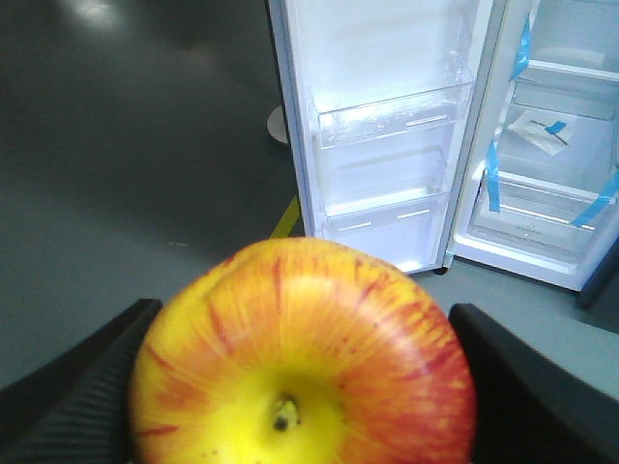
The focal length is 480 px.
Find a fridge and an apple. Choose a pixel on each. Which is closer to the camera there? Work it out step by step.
Fridge: at (551, 145), depth ≈ 121.3 cm
Apple: at (304, 338), depth ≈ 8.8 cm
Comparison: 8.8 < 121.3
Closer to the camera: apple
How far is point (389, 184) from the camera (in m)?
1.057
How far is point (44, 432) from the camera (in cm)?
6.7
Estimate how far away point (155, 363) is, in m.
0.090
